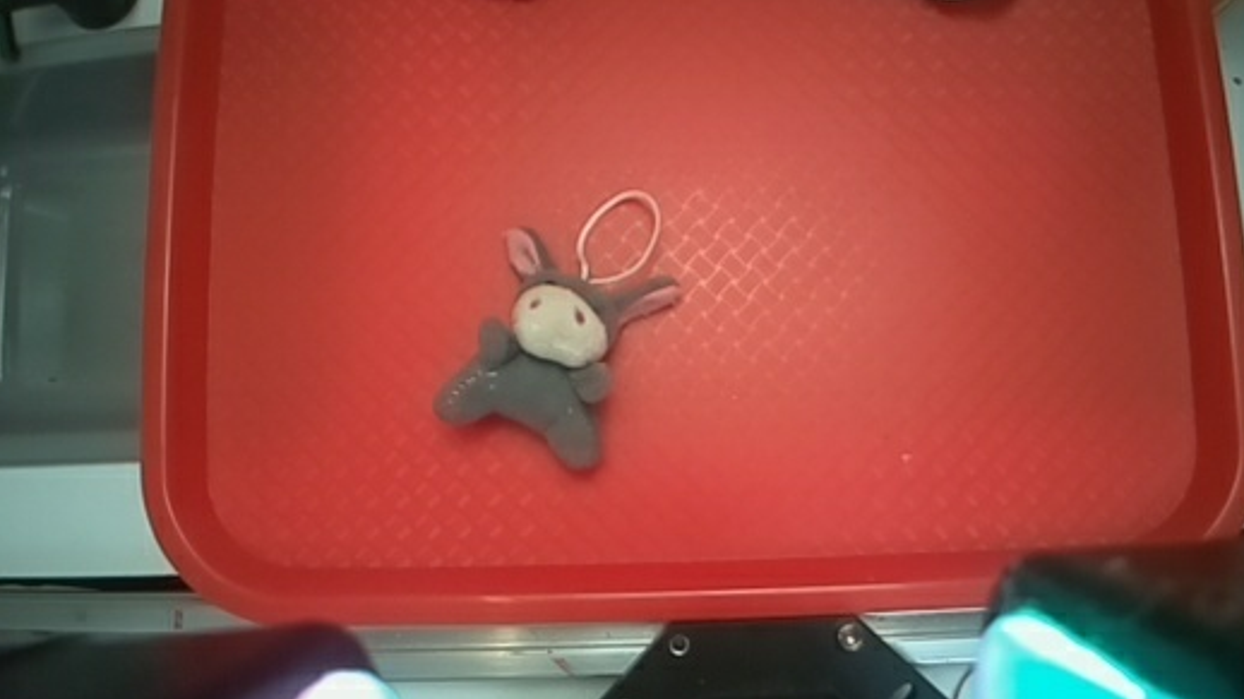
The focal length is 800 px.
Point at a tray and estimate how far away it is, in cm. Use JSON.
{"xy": [935, 433], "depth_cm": 28.9}
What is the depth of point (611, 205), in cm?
29.7
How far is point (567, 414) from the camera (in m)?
0.27
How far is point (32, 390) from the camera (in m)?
0.30
